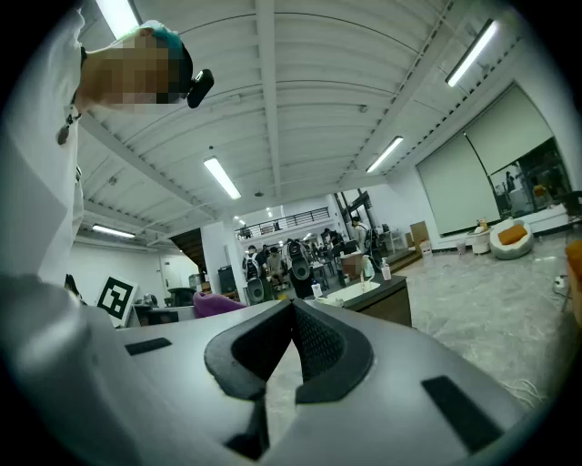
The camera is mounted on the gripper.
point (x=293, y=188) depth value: 359 centimeters
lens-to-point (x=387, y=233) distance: 396 centimeters
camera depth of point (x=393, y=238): 408 centimeters
